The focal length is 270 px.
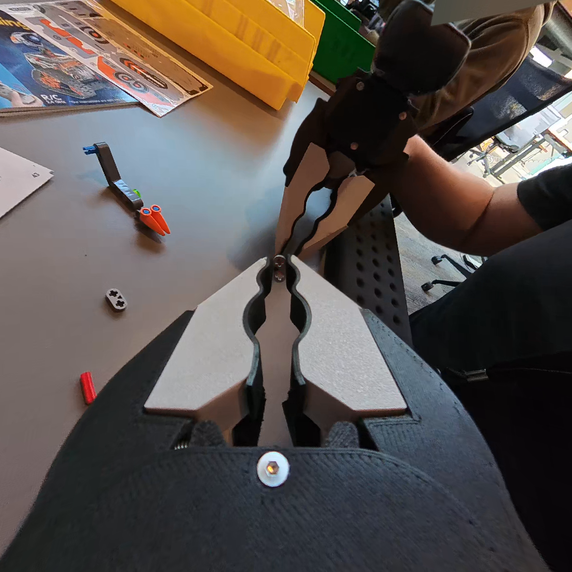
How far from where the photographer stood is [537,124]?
4127 mm

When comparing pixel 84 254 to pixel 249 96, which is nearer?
pixel 84 254

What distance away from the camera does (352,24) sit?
2.341ft

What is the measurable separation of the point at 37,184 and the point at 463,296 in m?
0.386

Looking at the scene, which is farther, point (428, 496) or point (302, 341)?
point (302, 341)

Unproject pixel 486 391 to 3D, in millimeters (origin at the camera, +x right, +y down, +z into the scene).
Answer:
(163, 86, 223)

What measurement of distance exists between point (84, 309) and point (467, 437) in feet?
0.619

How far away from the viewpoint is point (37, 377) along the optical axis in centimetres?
13.3

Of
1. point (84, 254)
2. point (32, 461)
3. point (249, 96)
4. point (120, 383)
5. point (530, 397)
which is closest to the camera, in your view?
point (120, 383)

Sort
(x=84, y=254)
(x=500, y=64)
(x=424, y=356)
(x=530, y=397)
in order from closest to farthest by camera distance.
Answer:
1. (x=84, y=254)
2. (x=530, y=397)
3. (x=424, y=356)
4. (x=500, y=64)

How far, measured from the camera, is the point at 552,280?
0.224 metres

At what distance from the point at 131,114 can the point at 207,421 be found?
1.023 feet

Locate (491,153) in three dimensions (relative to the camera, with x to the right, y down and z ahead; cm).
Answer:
(347.5, -226.0, 458.3)

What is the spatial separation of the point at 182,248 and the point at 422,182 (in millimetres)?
303

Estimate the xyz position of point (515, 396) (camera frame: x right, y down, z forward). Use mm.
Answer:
(173, 83, 207)

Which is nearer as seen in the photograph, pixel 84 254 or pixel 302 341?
pixel 302 341

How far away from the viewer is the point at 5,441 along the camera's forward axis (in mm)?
117

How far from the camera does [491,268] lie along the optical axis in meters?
0.275

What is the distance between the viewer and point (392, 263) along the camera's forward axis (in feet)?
1.037

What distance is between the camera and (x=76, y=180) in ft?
0.642

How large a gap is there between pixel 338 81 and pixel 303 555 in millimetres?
264

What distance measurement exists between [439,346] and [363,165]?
195 mm

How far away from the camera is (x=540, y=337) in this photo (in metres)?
0.212
